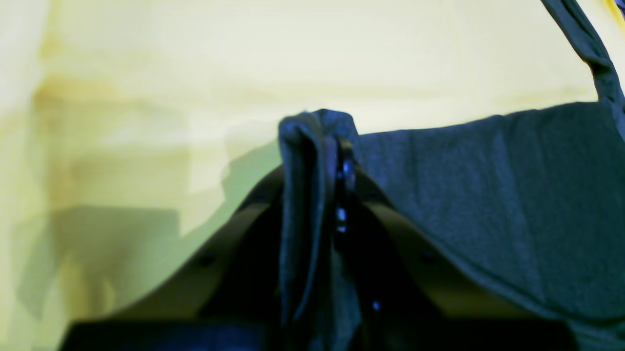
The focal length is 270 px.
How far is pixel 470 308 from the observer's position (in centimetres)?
5.2

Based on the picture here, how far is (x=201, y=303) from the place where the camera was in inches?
2.07

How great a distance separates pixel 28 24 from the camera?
0.103 meters

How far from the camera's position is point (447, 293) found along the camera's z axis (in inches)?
2.18
